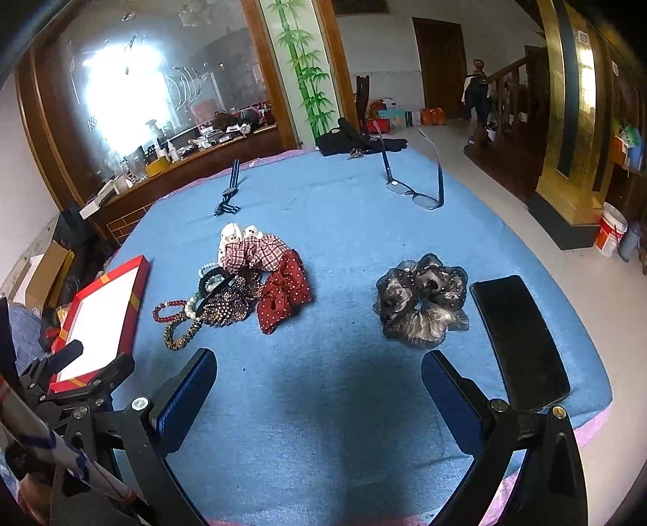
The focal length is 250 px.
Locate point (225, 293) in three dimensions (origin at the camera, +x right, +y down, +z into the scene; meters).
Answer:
(-0.110, 0.016, 0.278)

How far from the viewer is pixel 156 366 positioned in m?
0.267

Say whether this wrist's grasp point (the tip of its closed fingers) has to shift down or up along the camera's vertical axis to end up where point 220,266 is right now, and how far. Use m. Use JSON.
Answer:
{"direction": "up", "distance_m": 0.057}

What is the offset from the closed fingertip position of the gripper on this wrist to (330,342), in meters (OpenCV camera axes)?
(0.010, 0.029, 0.122)

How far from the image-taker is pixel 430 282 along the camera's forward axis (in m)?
0.214

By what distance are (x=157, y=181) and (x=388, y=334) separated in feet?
3.517

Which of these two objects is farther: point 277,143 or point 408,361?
point 277,143

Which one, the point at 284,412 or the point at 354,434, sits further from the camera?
the point at 284,412

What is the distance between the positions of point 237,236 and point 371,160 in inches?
16.06

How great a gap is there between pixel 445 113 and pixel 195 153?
438.9cm

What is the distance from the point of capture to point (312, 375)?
0.229 m

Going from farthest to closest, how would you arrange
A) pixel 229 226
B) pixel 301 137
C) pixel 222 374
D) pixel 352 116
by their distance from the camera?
pixel 301 137, pixel 352 116, pixel 229 226, pixel 222 374

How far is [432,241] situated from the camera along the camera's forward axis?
32.3 cm

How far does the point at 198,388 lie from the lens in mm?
84

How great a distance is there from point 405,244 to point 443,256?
0.057m

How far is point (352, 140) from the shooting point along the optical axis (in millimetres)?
621

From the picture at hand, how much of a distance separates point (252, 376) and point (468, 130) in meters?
4.515

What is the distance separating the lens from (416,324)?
0.210 m

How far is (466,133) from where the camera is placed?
2907 millimetres

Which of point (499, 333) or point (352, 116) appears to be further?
point (352, 116)

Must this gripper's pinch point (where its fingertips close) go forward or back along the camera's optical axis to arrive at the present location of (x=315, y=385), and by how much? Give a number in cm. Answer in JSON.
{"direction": "forward", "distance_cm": 9.2}

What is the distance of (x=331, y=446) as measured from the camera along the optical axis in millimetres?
176

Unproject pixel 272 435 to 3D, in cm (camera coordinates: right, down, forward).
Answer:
(-4.2, 14.2, 19.1)

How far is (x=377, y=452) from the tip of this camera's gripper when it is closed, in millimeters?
120

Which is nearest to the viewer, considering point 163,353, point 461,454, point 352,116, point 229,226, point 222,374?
point 461,454

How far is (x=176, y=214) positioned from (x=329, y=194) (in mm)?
446

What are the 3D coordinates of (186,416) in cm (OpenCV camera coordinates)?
(-4.9, 5.0, 7.1)
